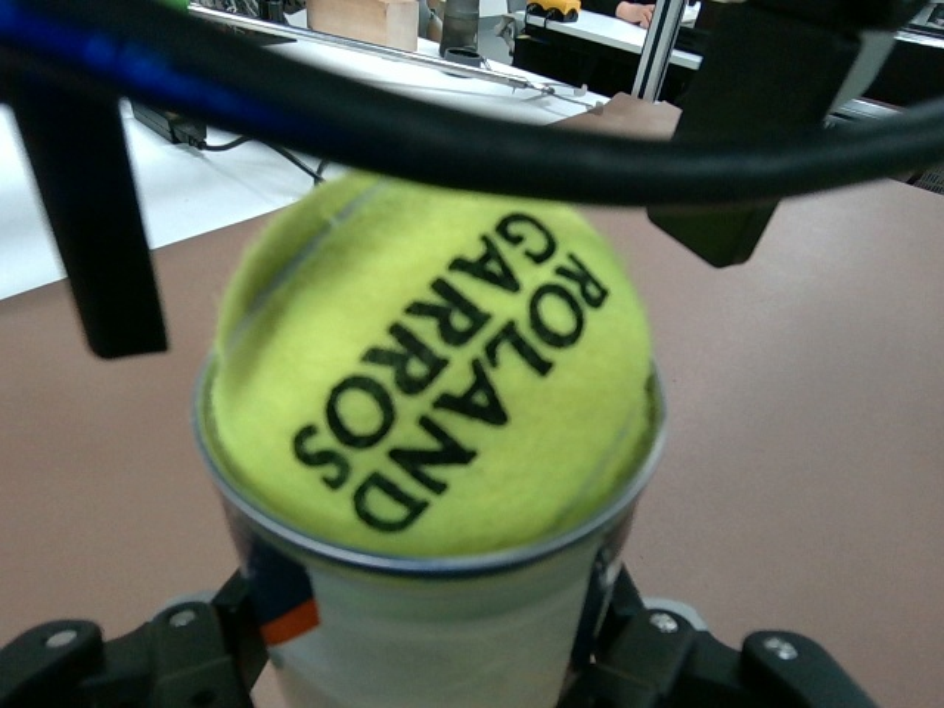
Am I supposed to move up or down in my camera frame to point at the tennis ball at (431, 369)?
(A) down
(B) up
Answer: (B) up
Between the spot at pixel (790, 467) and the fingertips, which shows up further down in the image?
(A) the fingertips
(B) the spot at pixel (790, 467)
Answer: (A) the fingertips
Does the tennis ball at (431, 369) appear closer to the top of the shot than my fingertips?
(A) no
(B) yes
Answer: (B) yes
